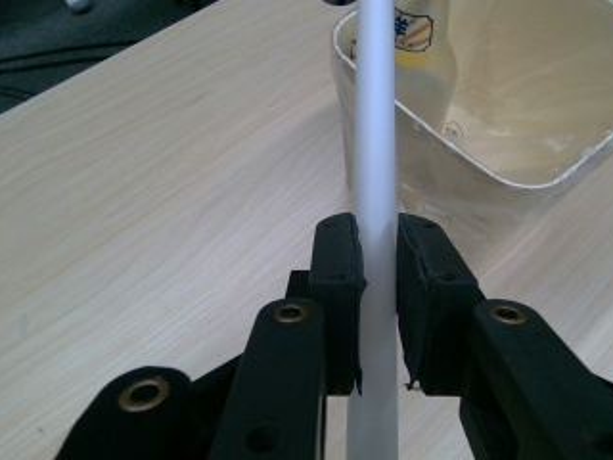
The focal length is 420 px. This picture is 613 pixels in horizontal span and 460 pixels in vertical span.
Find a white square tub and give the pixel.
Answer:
(548,177)

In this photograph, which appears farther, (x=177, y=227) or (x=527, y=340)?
(x=177, y=227)

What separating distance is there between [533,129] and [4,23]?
1.765 m

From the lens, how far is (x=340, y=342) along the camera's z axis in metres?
0.081

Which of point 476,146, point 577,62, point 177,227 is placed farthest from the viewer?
point 177,227

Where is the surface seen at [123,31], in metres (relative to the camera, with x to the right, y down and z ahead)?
(-0.599, -0.653, 1.416)

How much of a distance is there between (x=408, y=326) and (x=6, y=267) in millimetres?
376

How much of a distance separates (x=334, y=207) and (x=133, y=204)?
0.574ft

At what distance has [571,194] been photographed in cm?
34.2

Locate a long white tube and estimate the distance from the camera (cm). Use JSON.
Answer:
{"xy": [376, 163], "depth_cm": 10.8}

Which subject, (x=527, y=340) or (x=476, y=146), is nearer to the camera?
(x=527, y=340)

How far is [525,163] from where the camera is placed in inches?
10.89

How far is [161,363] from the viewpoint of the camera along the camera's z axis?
1.017ft

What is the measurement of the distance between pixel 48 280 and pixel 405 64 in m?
0.315

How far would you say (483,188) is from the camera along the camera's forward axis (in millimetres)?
201

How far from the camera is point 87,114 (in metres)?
0.426

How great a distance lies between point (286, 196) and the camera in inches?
14.36

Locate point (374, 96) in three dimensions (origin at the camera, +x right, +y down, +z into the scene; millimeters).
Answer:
(19, -37, 114)

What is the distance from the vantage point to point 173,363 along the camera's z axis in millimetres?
309
